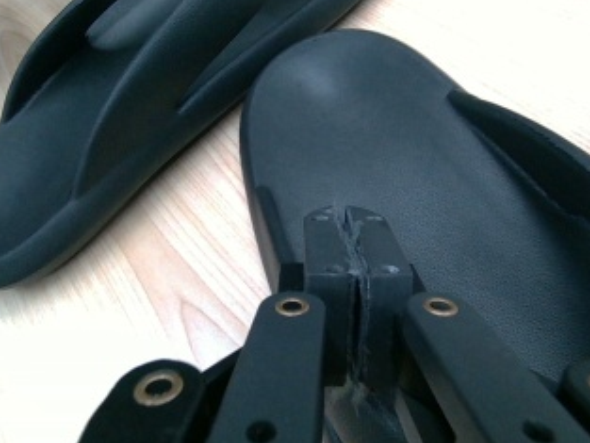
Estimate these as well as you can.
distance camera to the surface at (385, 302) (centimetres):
7.7
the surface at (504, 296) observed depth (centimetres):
11.1
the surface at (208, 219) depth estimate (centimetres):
18.8
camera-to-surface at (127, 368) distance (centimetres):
17.0
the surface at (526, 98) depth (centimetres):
16.5
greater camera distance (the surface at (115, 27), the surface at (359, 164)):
surface at (115, 27)
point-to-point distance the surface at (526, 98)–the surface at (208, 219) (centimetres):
14.6
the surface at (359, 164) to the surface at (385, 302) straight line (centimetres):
8.7
